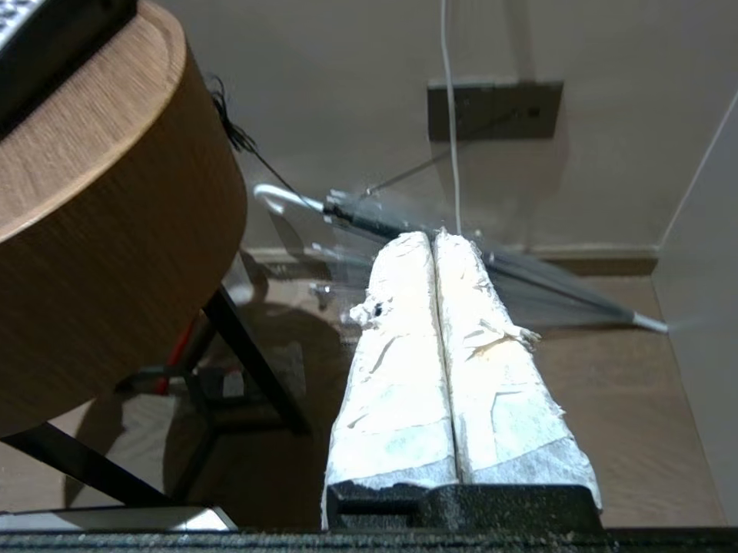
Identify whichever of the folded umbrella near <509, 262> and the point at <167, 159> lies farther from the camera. My answer is the folded umbrella near <509, 262>.
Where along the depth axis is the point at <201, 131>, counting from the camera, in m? Roughly 0.386 meters.
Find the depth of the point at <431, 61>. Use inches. That's 23.9 inches.
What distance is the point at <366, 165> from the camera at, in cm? Close to 75.2 centimeters.
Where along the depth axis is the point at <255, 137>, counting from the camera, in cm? 72.4 centimeters, roughly.
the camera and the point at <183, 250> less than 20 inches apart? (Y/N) Y
